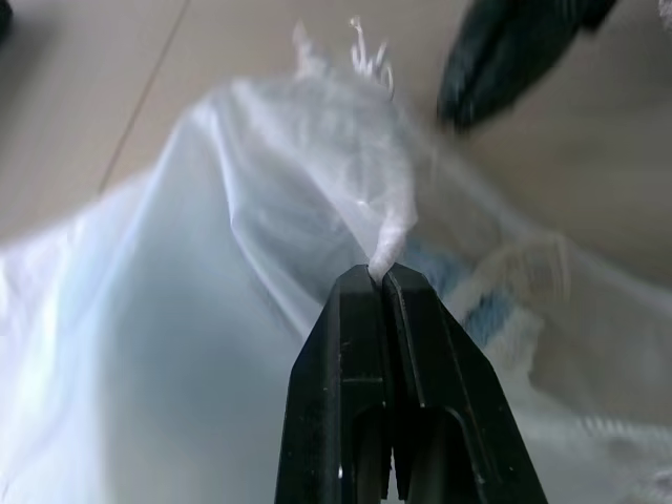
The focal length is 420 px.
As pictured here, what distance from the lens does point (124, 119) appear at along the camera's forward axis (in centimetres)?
23.7

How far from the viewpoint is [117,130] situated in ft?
0.77

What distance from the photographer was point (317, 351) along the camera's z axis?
2.65 inches

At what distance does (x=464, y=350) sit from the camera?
6.5 cm

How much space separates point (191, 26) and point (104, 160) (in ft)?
0.36

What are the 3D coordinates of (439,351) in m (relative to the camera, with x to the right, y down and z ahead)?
(0.016, 0.015, 0.064)

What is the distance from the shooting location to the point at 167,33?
0.27 meters

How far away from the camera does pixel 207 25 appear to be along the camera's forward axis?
26.5 centimetres

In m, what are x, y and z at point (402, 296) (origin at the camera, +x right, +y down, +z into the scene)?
(0.012, 0.007, 0.073)

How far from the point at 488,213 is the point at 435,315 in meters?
0.09

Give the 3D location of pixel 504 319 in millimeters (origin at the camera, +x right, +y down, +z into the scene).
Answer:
(49, 19, 120)

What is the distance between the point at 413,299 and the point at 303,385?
0.02m

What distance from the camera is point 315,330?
7.2cm

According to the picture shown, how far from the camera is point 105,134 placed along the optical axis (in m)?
0.23

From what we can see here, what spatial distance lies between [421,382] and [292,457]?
20 mm

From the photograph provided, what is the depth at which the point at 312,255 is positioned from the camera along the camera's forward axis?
0.12 m
